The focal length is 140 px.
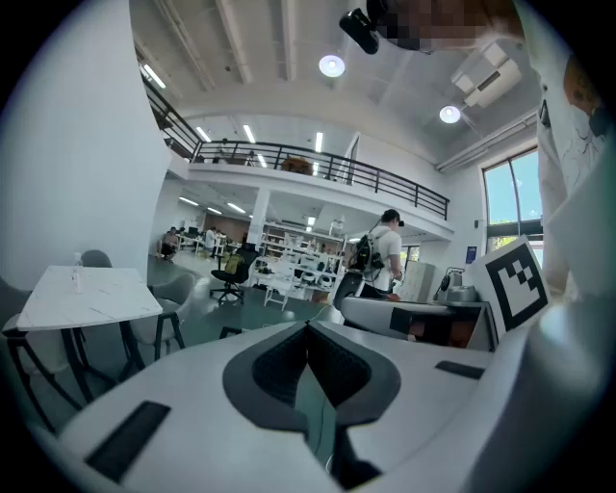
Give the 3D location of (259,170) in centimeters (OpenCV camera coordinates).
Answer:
(-111.1, -182.1, 309.8)

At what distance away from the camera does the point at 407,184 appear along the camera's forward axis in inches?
135.62

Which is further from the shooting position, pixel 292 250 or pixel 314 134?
pixel 314 134

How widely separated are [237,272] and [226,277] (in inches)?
8.81

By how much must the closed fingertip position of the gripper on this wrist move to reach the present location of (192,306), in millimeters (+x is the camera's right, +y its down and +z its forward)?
(-1705, 807, 1640)

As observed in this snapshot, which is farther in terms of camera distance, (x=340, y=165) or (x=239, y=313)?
(x=340, y=165)

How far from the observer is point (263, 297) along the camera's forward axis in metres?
2.903

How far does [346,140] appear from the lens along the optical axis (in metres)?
4.396

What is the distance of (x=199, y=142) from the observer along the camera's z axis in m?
3.247

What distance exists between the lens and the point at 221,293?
8.275 ft

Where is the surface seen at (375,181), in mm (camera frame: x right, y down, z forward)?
(1791, -1747, 3400)

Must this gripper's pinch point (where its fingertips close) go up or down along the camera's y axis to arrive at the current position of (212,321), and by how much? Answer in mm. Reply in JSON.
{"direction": "down", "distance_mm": 904}

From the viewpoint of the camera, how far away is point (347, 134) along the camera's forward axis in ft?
13.510

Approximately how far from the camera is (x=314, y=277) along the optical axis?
11.161ft

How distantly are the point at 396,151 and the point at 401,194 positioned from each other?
1468 mm

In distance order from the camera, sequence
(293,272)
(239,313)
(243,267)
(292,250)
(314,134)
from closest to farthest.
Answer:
(239,313) < (243,267) < (293,272) < (292,250) < (314,134)

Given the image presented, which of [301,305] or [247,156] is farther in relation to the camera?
[247,156]

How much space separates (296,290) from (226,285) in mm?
1674

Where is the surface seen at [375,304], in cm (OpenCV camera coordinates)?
(5.9, 4.8, 11.4)

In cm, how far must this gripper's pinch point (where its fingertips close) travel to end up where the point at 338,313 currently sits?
317.5

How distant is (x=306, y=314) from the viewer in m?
2.600

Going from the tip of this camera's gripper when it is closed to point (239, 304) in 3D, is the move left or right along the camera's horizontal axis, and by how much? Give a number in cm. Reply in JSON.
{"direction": "left", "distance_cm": 117.1}

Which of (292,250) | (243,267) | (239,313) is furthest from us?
(292,250)

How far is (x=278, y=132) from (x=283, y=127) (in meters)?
0.353

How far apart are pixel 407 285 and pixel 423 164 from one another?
4076 mm

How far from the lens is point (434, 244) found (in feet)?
13.068

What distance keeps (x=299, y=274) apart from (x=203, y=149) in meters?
4.792
